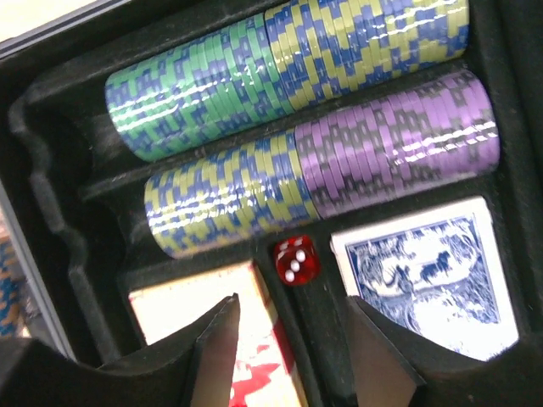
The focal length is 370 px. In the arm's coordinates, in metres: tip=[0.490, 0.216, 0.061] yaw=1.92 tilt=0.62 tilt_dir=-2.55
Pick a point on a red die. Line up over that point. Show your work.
Red die: at (295, 253)
Spot straight below the gripper: (300, 282)
Error right in the picture ≈ -0.002 m
Error up in the picture ≈ 0.013 m
Picture right, in the arm's axes = (cos(yaw), sin(yaw)) = (cos(1.92), sin(1.92)) = (-0.342, 0.940)
Picture up, in the arm's axes = (-sin(yaw), cos(yaw)) = (-0.940, -0.342)
Move = error right × picture right + error up × picture up = -0.002 × (-0.342, 0.940) + 0.013 × (-0.940, -0.342) = (-0.012, -0.006) m
Target = tip + move = (0.490, 0.216) + (-0.012, -0.006) = (0.478, 0.210) m
Length of the move = √((-0.012)² + (-0.006)²) = 0.013 m
Lined up to begin with (within 0.02 m)? 0.013 < 0.02, so yes
